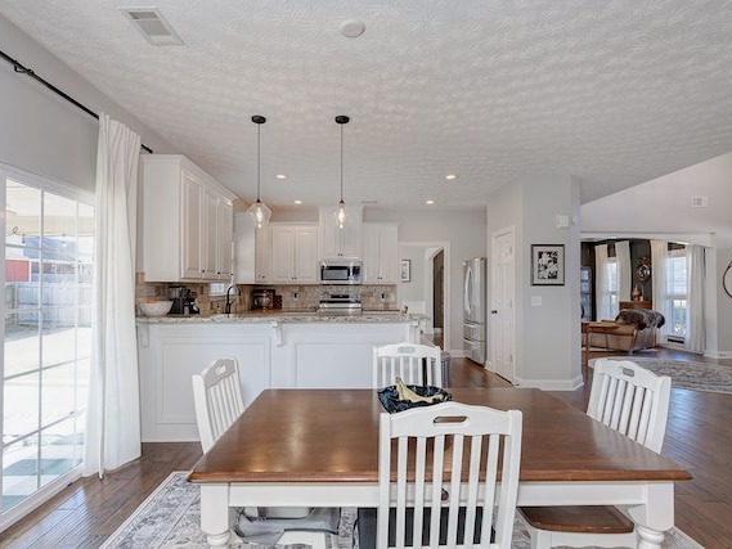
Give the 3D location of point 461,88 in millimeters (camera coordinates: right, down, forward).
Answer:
(636, -1247, 2854)

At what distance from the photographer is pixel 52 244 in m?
2.58

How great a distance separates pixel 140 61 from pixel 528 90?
8.05ft

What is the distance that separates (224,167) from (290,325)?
229cm

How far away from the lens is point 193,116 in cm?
331

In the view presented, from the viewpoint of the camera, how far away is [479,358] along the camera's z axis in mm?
6424

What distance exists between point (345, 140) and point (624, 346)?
6.81 meters

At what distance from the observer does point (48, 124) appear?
2454 millimetres

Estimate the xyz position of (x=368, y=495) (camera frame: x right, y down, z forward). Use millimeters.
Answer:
(7, 639, 1233)

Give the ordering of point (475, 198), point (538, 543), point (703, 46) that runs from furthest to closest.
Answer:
1. point (475, 198)
2. point (703, 46)
3. point (538, 543)

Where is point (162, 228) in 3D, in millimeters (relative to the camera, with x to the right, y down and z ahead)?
(-1654, -377, 3477)

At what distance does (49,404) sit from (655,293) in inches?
409

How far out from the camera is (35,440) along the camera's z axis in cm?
246

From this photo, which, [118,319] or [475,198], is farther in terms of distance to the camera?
[475,198]

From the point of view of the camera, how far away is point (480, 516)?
1478 mm

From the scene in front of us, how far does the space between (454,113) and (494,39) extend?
0.97 m

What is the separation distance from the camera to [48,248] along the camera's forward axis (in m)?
2.55

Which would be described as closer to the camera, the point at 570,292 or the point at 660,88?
the point at 660,88

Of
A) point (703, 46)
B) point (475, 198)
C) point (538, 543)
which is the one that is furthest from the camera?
point (475, 198)

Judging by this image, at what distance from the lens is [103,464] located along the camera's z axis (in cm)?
279

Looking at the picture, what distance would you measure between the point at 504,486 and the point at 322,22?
218 cm

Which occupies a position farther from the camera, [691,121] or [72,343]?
[691,121]

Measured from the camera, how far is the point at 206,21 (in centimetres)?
214
